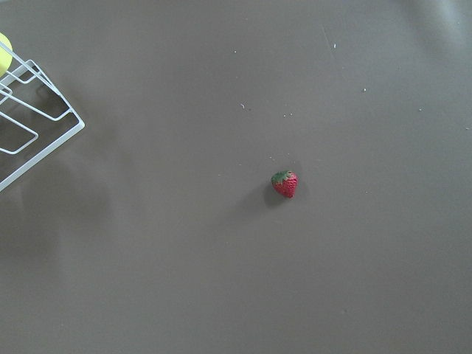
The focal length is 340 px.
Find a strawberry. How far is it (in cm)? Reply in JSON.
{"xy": [284, 181], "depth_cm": 43.5}
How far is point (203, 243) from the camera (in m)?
0.45
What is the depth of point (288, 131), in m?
0.48
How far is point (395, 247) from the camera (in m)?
0.44
